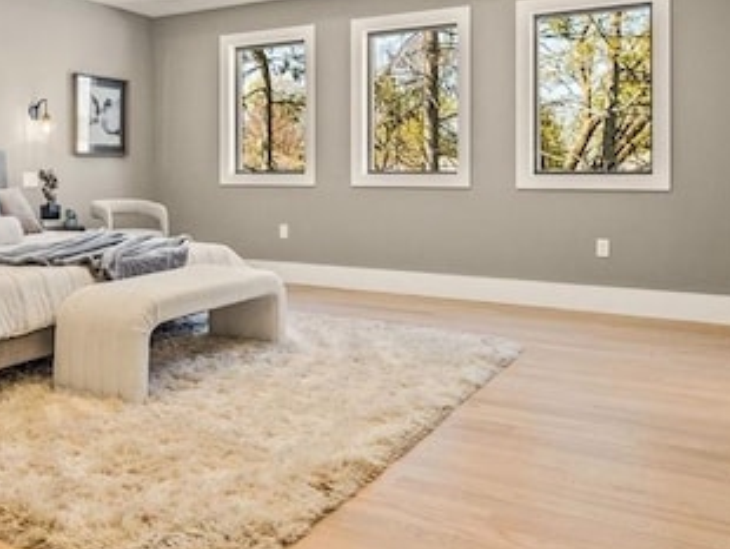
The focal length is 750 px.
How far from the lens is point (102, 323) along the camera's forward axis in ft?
10.6

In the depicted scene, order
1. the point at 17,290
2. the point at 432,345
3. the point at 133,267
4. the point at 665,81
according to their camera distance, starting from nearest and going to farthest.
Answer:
1. the point at 17,290
2. the point at 133,267
3. the point at 432,345
4. the point at 665,81

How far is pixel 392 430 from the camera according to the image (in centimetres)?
305

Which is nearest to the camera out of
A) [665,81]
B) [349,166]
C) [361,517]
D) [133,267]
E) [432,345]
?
[361,517]

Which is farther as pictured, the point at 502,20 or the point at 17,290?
the point at 502,20

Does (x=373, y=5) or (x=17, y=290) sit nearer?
(x=17, y=290)

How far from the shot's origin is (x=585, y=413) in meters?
3.49

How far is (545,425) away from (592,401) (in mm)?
455

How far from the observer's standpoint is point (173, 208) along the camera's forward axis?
7376 millimetres

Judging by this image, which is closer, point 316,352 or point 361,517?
point 361,517

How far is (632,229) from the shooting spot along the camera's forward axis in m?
5.74

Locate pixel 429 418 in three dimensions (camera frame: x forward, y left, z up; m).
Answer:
(3.25, -0.24, -0.58)

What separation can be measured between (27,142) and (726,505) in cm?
532

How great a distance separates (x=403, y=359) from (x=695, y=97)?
2.93 m

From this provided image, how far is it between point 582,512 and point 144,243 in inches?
102

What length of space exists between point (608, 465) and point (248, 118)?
16.6 ft

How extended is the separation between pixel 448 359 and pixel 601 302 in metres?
2.12

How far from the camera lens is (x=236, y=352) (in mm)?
4090

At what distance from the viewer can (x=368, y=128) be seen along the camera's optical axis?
21.5 feet

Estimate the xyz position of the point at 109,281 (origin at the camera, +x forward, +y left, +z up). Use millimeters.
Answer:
(3654, 1284, -39)

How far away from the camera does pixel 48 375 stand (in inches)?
138

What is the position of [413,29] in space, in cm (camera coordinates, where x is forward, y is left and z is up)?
(626, -39, 204)

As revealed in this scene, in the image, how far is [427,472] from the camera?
2756 mm
